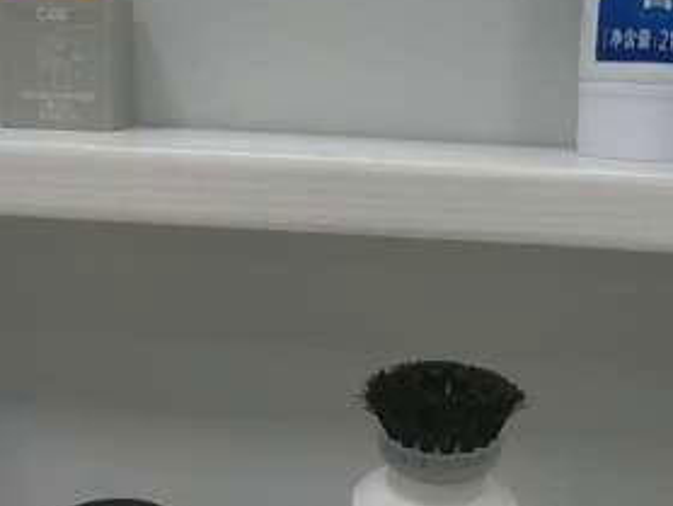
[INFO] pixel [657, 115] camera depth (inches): 10
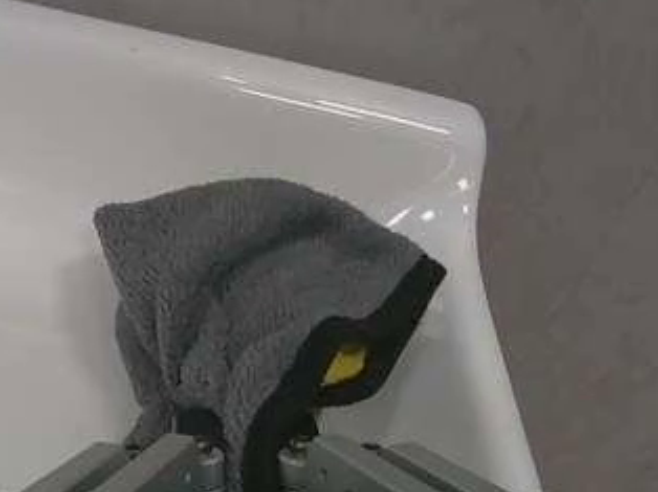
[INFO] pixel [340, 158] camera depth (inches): 11
